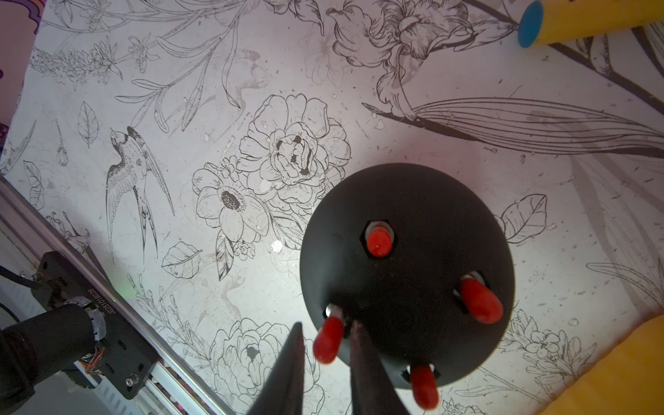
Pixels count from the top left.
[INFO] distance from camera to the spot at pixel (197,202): 25.1 cm
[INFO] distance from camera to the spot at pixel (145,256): 27.5 cm
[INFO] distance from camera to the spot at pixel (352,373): 8.3 cm
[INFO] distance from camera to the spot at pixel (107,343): 28.4 cm
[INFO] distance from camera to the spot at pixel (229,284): 25.0 cm
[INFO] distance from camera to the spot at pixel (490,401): 19.8 cm
